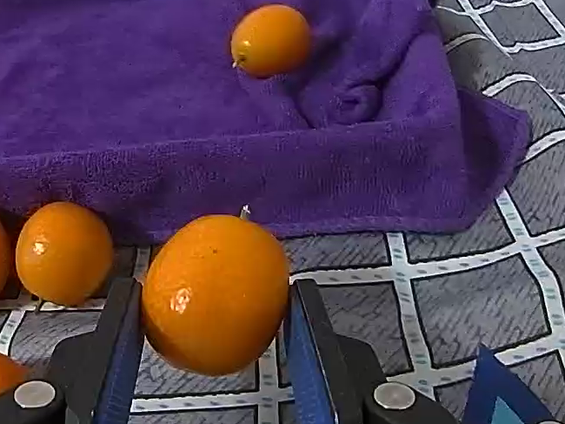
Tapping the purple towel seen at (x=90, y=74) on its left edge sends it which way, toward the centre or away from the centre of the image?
Toward the centre
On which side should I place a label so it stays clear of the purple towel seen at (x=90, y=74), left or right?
Right
